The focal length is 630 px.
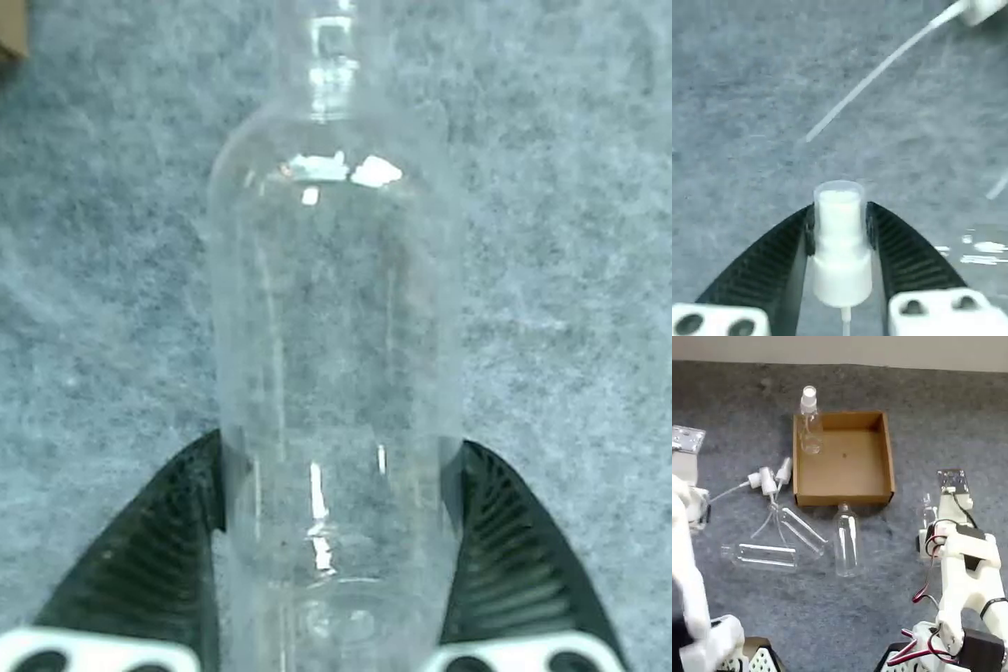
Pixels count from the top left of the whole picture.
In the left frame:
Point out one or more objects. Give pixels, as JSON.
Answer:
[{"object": "clear open-necked bottle", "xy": [339, 323]}]

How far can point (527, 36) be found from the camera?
0.16m

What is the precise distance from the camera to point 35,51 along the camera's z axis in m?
0.15

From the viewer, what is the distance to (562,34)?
0.16 metres

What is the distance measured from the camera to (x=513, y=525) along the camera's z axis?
98 millimetres

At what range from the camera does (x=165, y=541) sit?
0.315 feet

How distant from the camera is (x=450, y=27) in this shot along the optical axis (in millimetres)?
155

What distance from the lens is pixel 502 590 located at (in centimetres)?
8.7

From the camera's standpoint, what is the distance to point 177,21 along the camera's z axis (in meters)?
0.15

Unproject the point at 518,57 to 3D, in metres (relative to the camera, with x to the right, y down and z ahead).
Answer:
(0.046, -0.069, 0.157)
